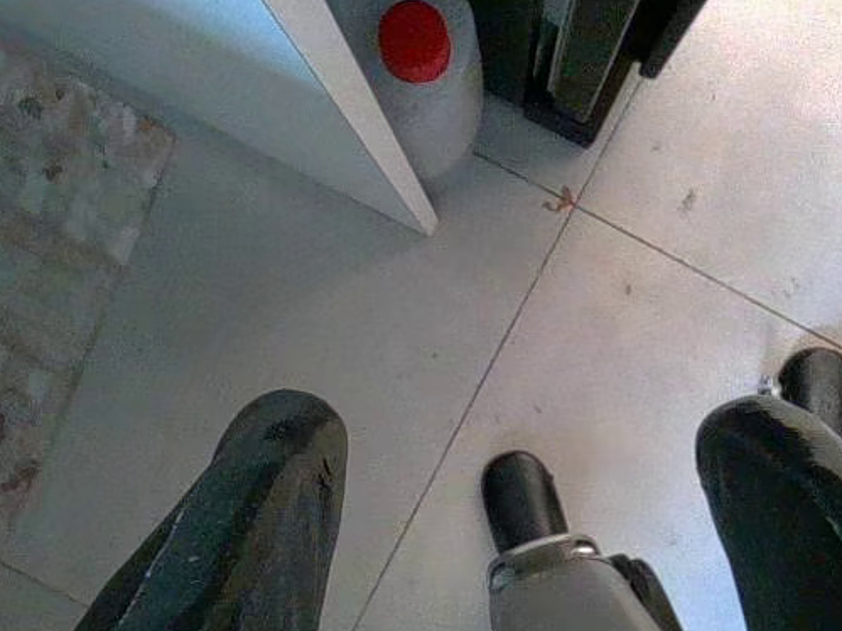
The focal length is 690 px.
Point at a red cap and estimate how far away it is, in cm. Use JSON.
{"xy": [421, 46], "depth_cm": 38.9}
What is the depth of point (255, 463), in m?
0.076
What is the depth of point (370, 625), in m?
0.658
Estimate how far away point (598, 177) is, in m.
0.617
